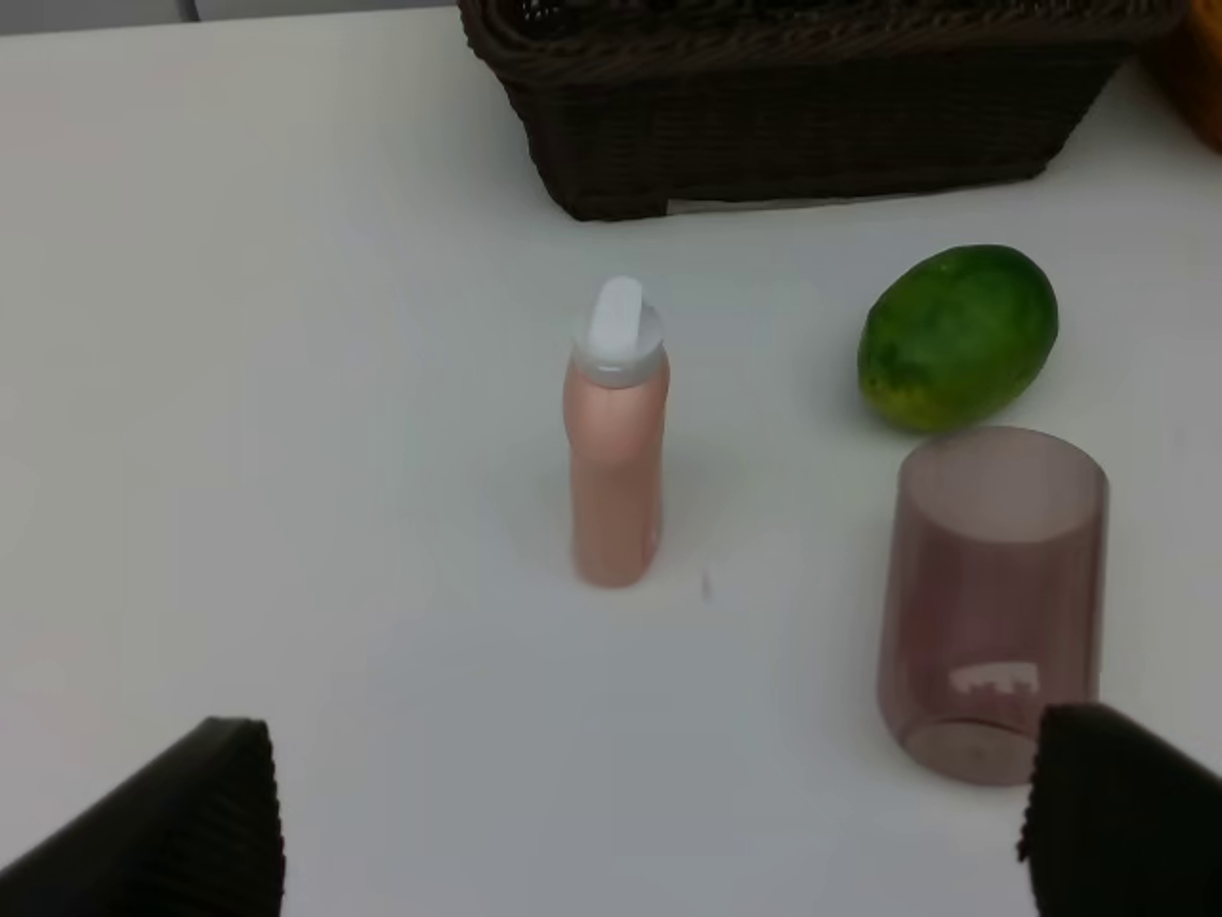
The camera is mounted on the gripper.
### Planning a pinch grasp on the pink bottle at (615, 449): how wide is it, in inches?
1.2 in

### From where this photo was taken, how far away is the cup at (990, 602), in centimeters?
33.6 cm

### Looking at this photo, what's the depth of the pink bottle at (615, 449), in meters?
0.347 m

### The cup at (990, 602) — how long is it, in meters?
0.110 m

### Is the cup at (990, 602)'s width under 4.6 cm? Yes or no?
no

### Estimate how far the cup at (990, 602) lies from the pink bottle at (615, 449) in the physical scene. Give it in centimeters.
11.7 cm

